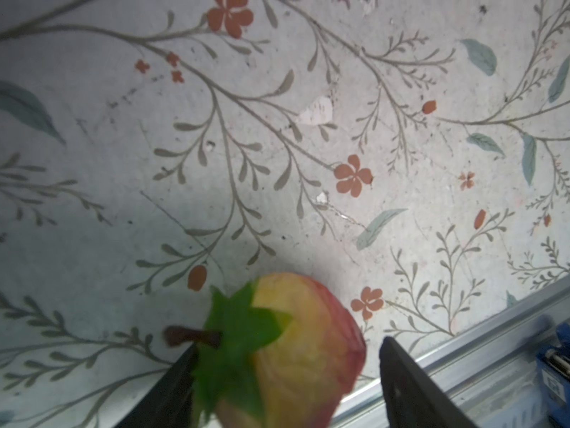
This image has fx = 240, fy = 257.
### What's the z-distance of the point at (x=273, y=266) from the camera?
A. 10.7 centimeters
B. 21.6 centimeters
A

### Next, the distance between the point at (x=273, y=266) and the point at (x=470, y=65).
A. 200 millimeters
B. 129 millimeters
B

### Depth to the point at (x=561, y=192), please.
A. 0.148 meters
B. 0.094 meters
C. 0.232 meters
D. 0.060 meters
A

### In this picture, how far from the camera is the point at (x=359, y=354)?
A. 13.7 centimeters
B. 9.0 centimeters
B

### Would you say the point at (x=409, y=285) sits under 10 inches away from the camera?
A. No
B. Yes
B

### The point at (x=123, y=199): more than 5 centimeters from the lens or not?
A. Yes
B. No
A

